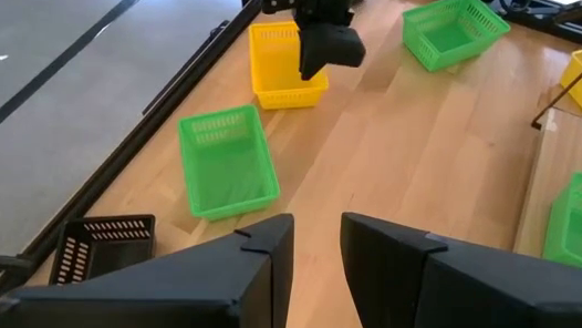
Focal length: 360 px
1. Which way should the black basket at (105, 243) slide to reach the farther side edge of the photo, left or right?
right
2. Moving the black basket at (105, 243) away from the photo's centre by pushing: which side is the pusher on, right or left?
right
